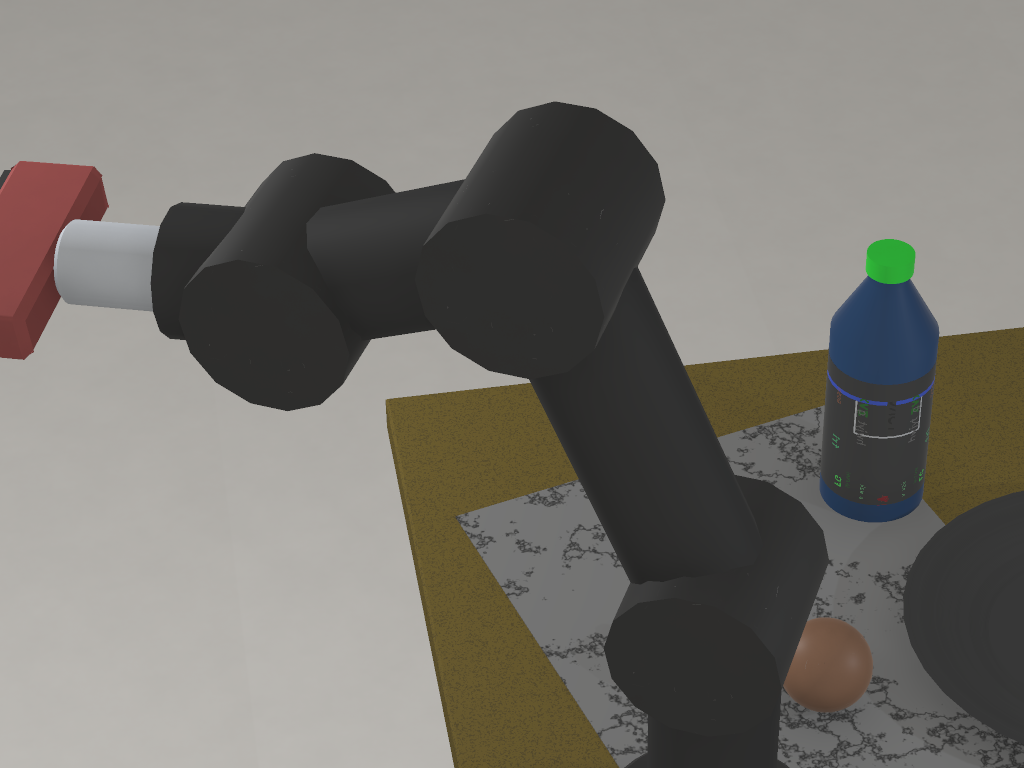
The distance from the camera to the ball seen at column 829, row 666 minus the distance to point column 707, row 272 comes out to -2.0 m.
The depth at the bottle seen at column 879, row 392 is 1.7 m.
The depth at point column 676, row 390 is 1.3 m.
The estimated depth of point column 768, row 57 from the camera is 4.0 m.
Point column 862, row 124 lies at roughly 3.8 m from the camera.
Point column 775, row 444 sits 1.8 m from the camera.
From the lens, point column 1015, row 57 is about 4.0 m away.
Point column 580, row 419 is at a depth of 1.3 m.
